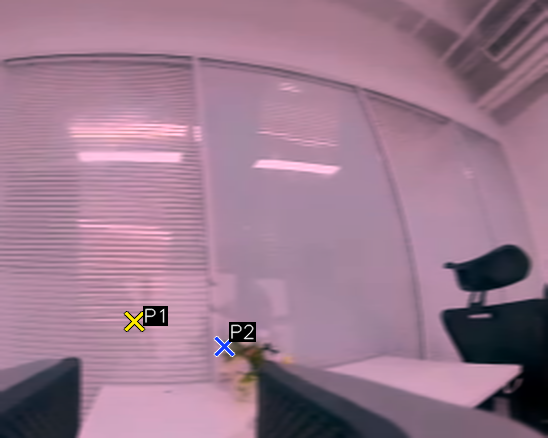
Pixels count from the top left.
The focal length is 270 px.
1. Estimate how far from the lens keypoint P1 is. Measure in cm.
81.1 cm.
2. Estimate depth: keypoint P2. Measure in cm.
78.1 cm.
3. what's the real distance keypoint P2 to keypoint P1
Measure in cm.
33.3 cm.
